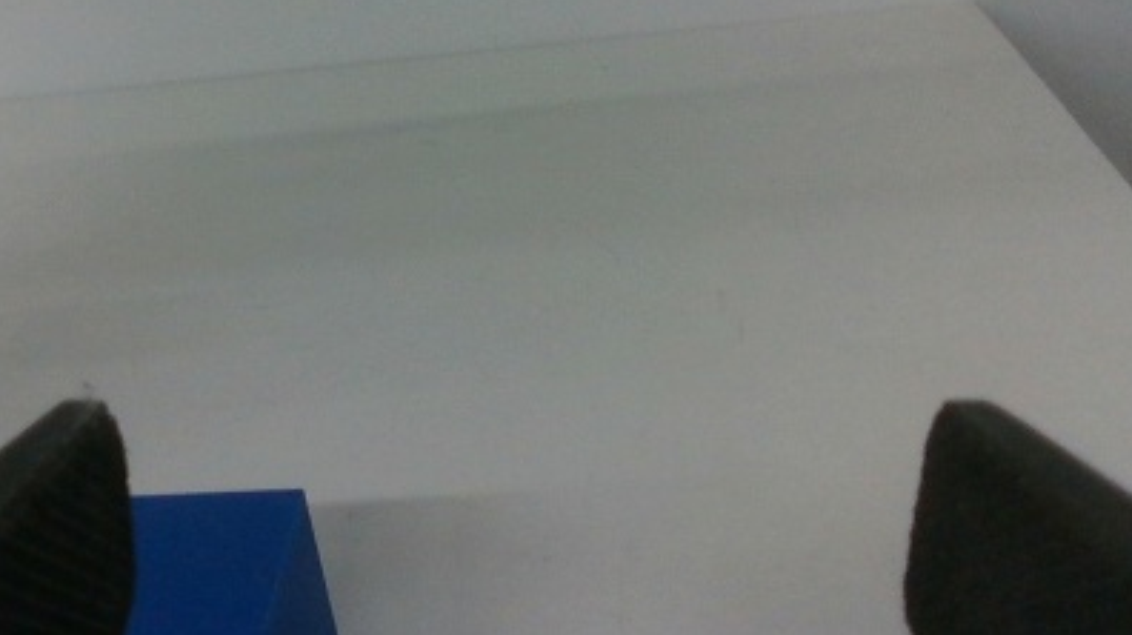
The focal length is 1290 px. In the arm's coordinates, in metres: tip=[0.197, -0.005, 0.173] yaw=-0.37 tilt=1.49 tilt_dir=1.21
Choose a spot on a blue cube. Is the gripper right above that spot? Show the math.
Blue cube: at (232, 602)
Spot straight below the gripper: below the image
Gap right in the image ~ -0.068 m
Gap up in the image ~ 0.114 m
Image right, in the arm's axes = (cos(yaw), sin(yaw)) = (cos(-0.37), sin(-0.37)) = (0.932, -0.362)
Image up, in the arm's axes = (-sin(yaw), cos(yaw)) = (0.362, 0.932)
Move = gap right * image right + gap up * image up = -0.068 * (0.932, -0.362) + 0.114 * (0.362, 0.932) = (-0.022, 0.131) m
New position = tip + move = (0.197, -0.005) + (-0.022, 0.131) = (0.175, 0.126) m
Length of the move = sqrt((-0.022)**2 + 0.131**2) = 0.133 m
Lined up (within 0.02 m)? 0.133 >= 0.02, so no
